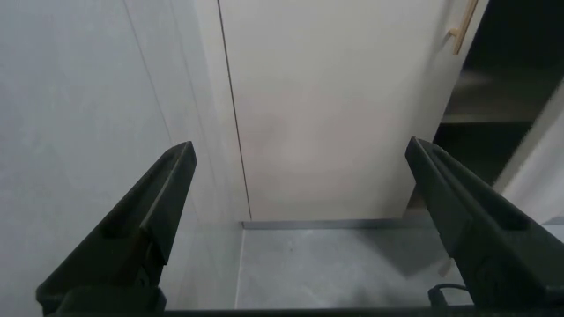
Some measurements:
Input: Quick one: depth of the spot at x=43, y=77? Answer in a sentence.
Output: In camera coordinates, the spot at x=43, y=77 has a depth of 14.6 centimetres.
Input: Not the pixel distance, the real one: how far is the spot at x=270, y=283 from the spot at x=397, y=203? Answer in a sentence.
Output: The spot at x=270, y=283 and the spot at x=397, y=203 sit about 38.0 centimetres from each other.
Input: Would the spot at x=129, y=57 be farther from the viewpoint than the spot at x=371, y=142?
Output: no
Input: The spot at x=251, y=77 is it farther from camera than the spot at x=170, y=55?
Output: yes
Input: Estimate the real-world distance between the spot at x=371, y=142 and the spot at x=251, y=77. Answer in a sentence.
Output: The estimated distance from the spot at x=251, y=77 to the spot at x=371, y=142 is 27.3 centimetres.
Input: How far is the spot at x=170, y=55 to the spot at x=43, y=77? Answer in a sentence.
Output: The segment joining the spot at x=170, y=55 and the spot at x=43, y=77 has a length of 16.8 centimetres.
Input: How much distance separates the camera from the spot at x=397, y=203? Answer in a sentence.
Output: The image puts the spot at x=397, y=203 at a depth of 72.5 centimetres.
Input: Find the distance between the spot at x=270, y=283 and the camera. Answer in a sentence.
Output: The depth of the spot at x=270, y=283 is 72.2 centimetres.
